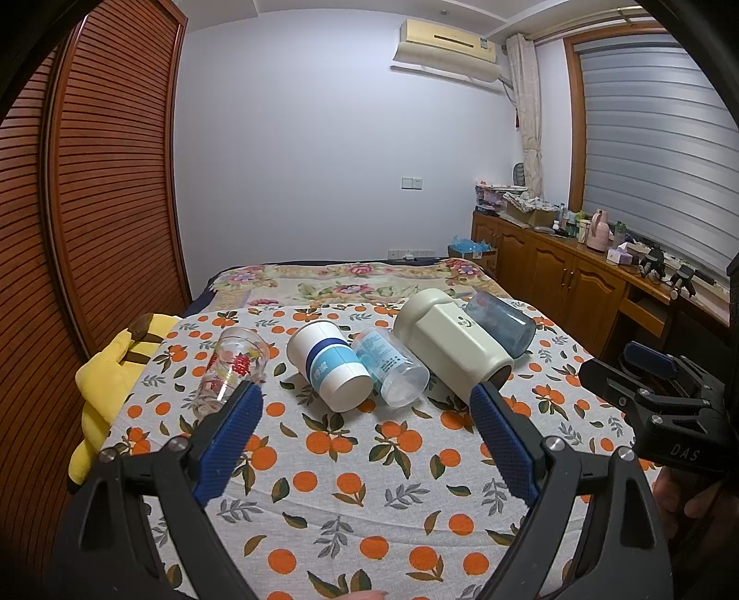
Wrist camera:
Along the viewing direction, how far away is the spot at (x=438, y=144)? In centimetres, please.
197.9 cm
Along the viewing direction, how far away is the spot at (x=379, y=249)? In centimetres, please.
231.8 cm
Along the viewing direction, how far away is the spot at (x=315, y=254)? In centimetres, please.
223.9 cm
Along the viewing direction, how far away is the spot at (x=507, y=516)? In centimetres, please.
16.5 cm
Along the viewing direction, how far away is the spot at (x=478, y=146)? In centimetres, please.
202.0 cm
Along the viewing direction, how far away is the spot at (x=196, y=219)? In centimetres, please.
190.5 cm
